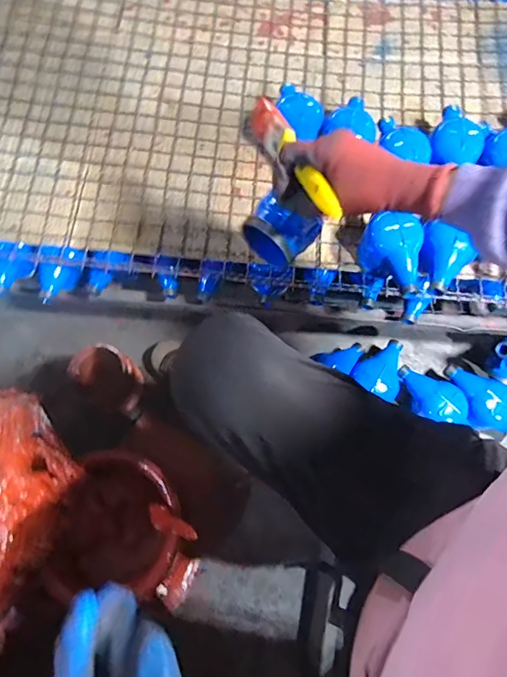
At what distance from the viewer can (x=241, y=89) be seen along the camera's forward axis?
794 mm

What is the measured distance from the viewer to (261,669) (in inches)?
27.23

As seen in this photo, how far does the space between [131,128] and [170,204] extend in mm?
168

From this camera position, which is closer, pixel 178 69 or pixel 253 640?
pixel 253 640

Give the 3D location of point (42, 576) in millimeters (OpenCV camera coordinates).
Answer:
(-312, 351, 649)

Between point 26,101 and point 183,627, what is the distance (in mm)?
925

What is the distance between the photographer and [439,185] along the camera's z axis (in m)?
0.395

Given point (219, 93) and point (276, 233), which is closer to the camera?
point (276, 233)

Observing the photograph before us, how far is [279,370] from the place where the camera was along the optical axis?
363mm

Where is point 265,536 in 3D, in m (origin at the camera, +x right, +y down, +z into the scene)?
(0.021, 0.344, 0.769)

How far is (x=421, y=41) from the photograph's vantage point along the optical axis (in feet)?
2.701

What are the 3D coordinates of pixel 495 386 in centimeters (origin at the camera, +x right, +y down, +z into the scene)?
(41.6, 8.2, 76.0)

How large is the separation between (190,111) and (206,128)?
46mm

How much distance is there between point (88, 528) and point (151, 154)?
627 mm

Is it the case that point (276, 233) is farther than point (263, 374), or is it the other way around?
point (276, 233)

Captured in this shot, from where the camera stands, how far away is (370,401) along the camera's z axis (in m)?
0.390

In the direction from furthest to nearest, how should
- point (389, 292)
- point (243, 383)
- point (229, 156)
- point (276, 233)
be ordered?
point (229, 156) > point (389, 292) > point (276, 233) > point (243, 383)

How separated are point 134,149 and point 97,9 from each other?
31.6 cm

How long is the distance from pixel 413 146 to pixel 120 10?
23.99 inches

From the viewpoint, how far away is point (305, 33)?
2.711 ft

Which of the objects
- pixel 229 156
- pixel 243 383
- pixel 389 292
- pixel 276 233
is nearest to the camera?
pixel 243 383

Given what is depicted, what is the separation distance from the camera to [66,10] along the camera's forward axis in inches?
31.42

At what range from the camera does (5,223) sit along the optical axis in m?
0.683
